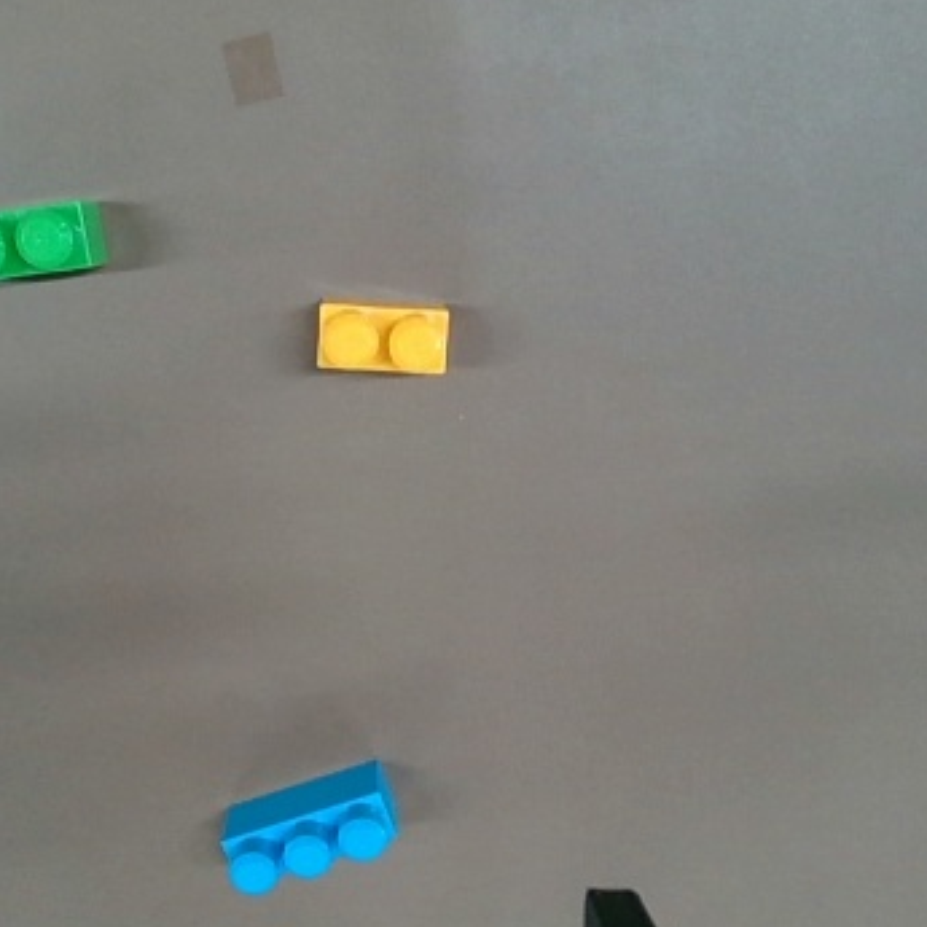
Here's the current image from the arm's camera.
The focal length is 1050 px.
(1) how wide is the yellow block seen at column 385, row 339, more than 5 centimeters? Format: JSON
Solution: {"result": false}
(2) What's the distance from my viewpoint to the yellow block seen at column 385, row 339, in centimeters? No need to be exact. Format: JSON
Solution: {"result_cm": 50}
